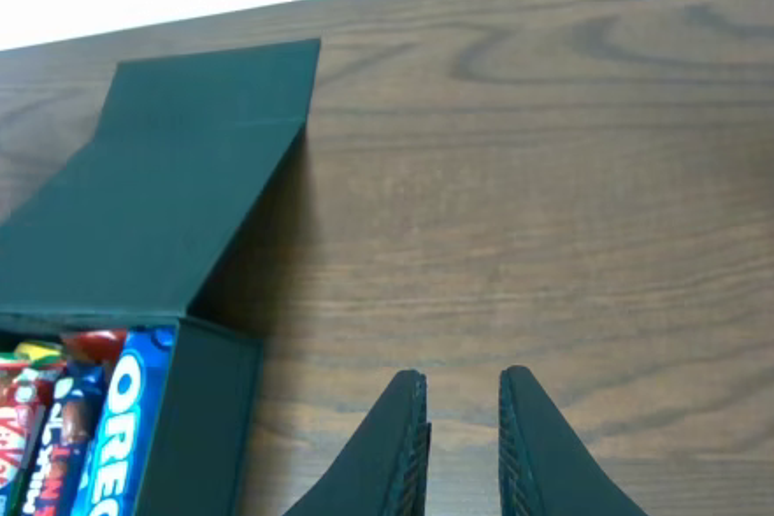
| the blue chocolate bar near x=118, y=457 horizontal side vs hand | left |
